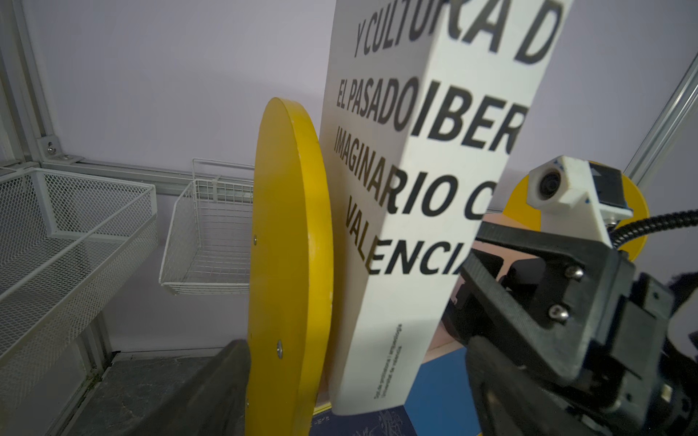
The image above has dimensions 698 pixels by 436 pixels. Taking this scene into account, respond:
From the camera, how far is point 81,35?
327 millimetres

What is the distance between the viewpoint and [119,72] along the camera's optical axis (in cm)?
34.9

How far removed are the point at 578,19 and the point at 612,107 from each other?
0.712ft

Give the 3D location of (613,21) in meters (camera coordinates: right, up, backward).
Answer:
(0.494, 0.343, -0.462)

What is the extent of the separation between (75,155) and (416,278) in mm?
554

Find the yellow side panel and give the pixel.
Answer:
(291, 226)

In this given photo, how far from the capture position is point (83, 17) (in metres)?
0.32

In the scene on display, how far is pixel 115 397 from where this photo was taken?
1.494ft

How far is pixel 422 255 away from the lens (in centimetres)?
7.7

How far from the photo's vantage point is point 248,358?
9.5cm

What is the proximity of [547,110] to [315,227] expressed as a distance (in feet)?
2.08

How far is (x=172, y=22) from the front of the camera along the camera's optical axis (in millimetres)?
339

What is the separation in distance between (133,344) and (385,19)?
0.75 meters

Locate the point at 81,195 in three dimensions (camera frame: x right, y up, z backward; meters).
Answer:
(-0.415, 0.028, -0.373)

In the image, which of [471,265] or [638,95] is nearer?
[471,265]

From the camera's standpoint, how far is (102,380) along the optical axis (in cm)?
48.1

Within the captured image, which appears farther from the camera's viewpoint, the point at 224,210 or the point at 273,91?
the point at 224,210
